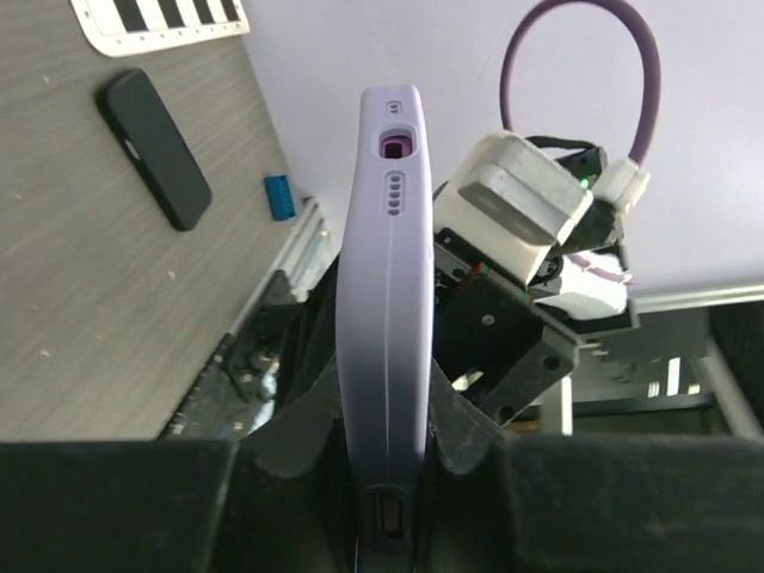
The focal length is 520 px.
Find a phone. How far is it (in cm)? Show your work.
Location: (133, 110)
Opposite edges: (115, 79), (199, 219)
Size in the image = √((199 - 115)² + (219 - 79)²) = 163 px
Actual size ≈ 15.1 cm
Depth = focal length × actual size / size in the image = 520 × 15.1 / 163 = 48.2 cm
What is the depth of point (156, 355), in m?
0.476
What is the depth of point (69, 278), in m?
0.396
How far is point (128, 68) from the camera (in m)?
0.488
